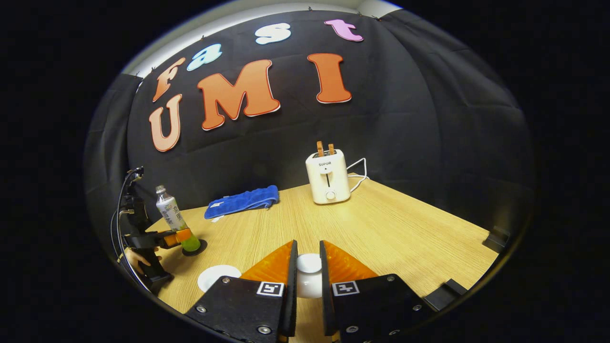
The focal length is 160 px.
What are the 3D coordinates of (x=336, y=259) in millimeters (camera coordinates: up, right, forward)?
(-80, 26, 109)

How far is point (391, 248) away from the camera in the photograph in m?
0.226

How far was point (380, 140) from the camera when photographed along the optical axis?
2.414ft

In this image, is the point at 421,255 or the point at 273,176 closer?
the point at 421,255

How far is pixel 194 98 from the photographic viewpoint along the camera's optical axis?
21.16 inches

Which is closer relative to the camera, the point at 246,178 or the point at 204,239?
the point at 204,239

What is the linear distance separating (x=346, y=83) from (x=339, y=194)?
0.613 metres

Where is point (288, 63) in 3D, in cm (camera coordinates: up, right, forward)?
(62.5, -8.6, 55.9)

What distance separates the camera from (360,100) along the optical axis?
2.157 feet

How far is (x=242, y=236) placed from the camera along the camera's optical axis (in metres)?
0.398

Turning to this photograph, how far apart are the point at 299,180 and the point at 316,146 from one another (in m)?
0.216

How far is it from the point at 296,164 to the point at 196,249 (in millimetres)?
602

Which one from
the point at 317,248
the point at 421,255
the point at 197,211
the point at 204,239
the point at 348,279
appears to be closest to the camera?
the point at 348,279

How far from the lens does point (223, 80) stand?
1.760 ft

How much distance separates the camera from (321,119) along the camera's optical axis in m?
0.684

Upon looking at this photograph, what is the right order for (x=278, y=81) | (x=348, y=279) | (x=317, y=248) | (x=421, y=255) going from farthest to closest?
(x=278, y=81) > (x=317, y=248) > (x=421, y=255) > (x=348, y=279)

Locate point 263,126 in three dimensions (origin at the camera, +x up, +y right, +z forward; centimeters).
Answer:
(25.5, -19.4, 66.1)

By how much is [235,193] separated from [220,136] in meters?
0.337

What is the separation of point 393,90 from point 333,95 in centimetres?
31.7

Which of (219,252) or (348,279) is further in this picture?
(219,252)

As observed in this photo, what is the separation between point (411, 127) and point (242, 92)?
82.4cm

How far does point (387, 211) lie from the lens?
360mm

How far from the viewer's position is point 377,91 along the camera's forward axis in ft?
2.072
